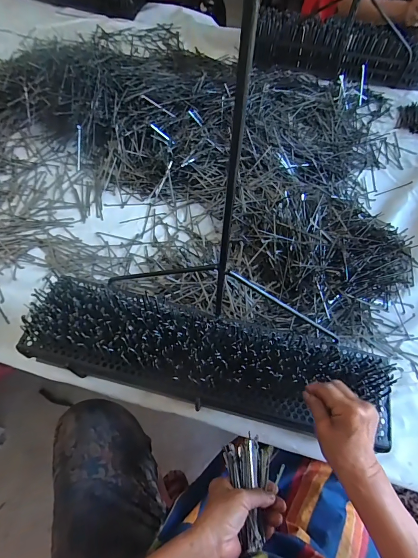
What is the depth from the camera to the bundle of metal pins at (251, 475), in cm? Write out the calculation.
Opposite edges: (247, 436), (247, 557)
Real span across the line of sight ≈ 16.4 cm
Apparent span = 557 − 436 = 121 px
Focal length ≈ 320 px
Distance = focal length × real span / apparent span = 320 × 16.4 / 121 = 43.4 cm
